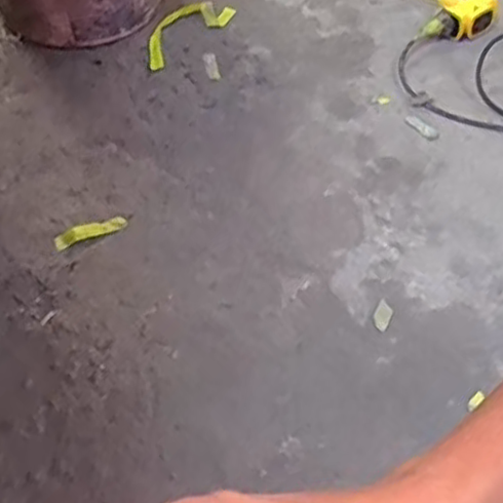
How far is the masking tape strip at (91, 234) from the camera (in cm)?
87.3
